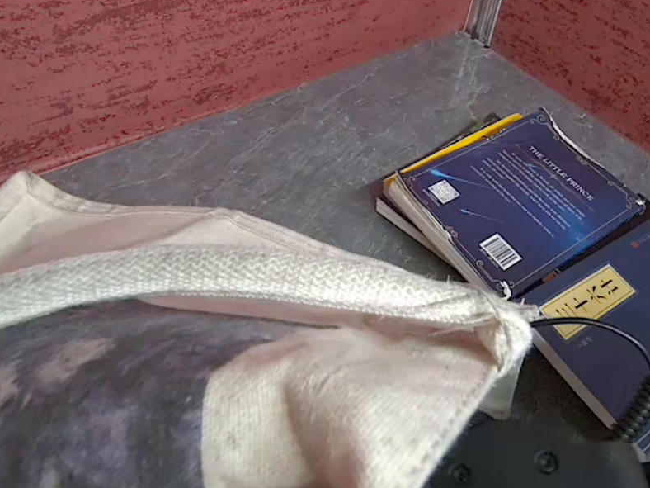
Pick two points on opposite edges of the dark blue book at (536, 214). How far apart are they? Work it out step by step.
Real size ≈ 14.4 cm
Opposite edges: (485, 139), (568, 261)
Size in pixels = sqrt((568 - 485)^2 + (261 - 139)^2) = 148 px
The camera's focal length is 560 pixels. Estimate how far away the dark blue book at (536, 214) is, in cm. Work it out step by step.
Distance = focal length * real size / size in pixels = 560 * 14.4 / 148 = 54.5 cm
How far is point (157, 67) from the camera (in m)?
0.58
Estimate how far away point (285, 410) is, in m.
0.10
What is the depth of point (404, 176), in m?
0.52
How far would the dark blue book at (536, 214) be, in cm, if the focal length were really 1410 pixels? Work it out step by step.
Distance = focal length * real size / size in pixels = 1410 * 14.4 / 148 = 137.2 cm
